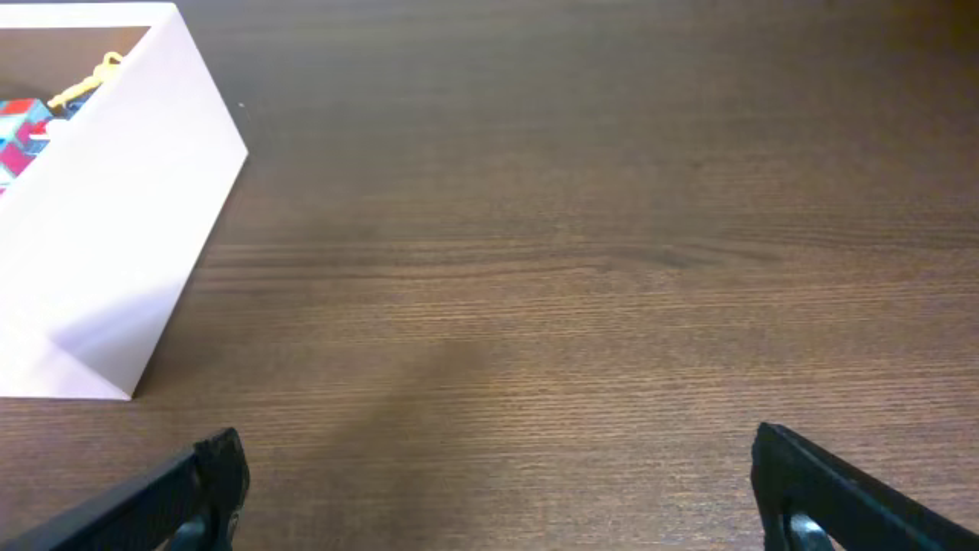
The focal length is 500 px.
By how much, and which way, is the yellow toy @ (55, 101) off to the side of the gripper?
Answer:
That's 227 mm left.
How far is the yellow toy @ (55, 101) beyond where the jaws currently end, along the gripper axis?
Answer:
Looks like 199 mm.
